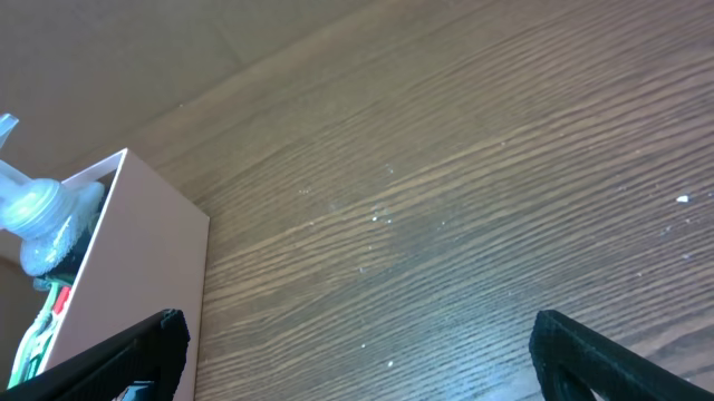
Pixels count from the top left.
| tool tip to the bottle at (50, 212) along axis | 15 centimetres |
| the bottle at (50, 212) lateral side | left |
